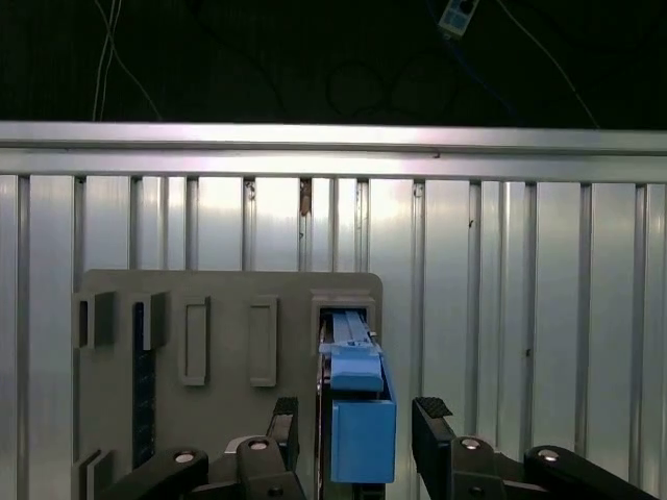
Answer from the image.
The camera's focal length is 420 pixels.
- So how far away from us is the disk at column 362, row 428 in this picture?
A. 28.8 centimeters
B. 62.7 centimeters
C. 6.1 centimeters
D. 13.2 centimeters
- D
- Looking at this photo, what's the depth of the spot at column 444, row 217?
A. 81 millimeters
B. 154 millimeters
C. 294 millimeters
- C
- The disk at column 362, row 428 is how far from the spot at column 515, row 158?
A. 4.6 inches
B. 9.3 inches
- B
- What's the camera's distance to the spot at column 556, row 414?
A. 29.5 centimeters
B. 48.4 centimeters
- A
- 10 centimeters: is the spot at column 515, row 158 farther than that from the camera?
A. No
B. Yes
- B
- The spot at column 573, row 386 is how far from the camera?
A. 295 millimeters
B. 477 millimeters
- A
